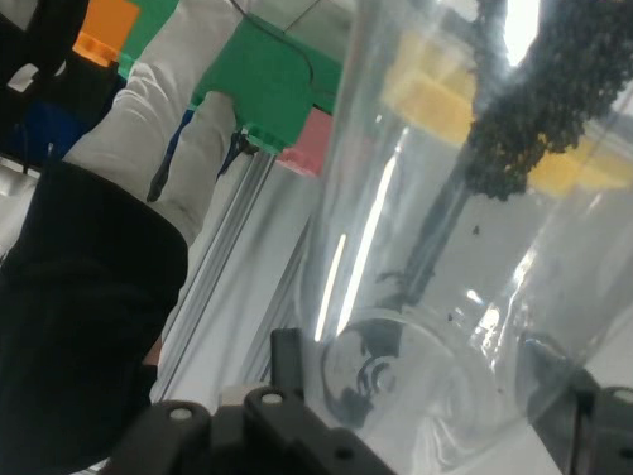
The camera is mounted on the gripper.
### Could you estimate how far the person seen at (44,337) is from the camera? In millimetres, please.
Looking through the camera, the person seen at (44,337) is about 1379 millimetres away.

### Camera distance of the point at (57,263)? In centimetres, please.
In camera coordinates, the point at (57,263) has a depth of 143.7 centimetres.

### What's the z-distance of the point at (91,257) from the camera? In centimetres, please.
From the viewpoint of this photo, the point at (91,257) is 147.9 centimetres away.

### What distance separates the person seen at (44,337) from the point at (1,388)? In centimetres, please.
Measured in 3D, the distance from the person seen at (44,337) to the point at (1,388) is 11.2 centimetres.

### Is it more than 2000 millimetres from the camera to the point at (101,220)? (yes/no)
No.

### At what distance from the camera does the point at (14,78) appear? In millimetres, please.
Relative to the camera, the point at (14,78) sits at a depth of 1371 millimetres.

